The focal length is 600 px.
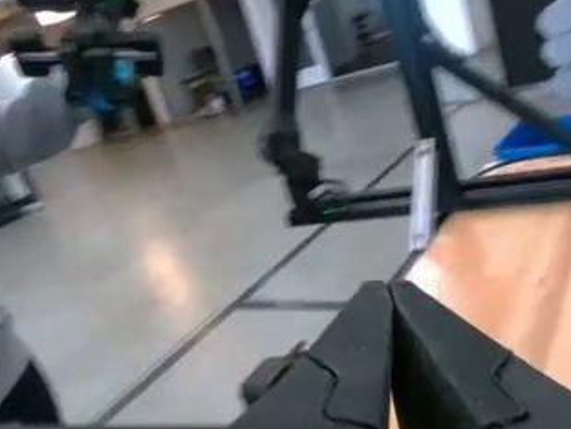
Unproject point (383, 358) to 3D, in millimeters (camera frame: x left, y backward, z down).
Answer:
(-12, -73, 18)

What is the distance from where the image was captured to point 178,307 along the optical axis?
9.799 feet

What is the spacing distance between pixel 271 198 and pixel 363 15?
2311 millimetres

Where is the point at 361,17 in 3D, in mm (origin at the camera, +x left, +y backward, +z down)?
(-723, -5503, -1856)

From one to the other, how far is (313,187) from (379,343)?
86.8cm

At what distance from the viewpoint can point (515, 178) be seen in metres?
0.788

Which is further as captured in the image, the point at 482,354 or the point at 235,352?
the point at 235,352

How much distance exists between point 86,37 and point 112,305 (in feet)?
9.260

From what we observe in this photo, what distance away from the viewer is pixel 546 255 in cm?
61.1

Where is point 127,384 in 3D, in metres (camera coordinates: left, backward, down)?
(0.635, -2.448, 0.684)

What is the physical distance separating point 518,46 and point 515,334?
413.6 centimetres

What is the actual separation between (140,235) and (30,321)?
110.4 centimetres

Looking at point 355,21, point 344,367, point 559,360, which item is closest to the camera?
point 344,367

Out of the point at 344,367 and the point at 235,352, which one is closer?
the point at 344,367

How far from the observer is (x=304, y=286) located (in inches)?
108.05

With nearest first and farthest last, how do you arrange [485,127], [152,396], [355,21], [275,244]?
[152,396] → [275,244] → [485,127] → [355,21]

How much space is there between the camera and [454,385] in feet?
0.215

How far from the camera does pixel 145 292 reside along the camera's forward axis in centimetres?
331.7

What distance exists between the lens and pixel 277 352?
7.484 ft

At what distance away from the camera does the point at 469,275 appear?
2.051ft

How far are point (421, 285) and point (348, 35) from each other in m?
5.287

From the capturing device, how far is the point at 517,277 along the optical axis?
1.931 ft
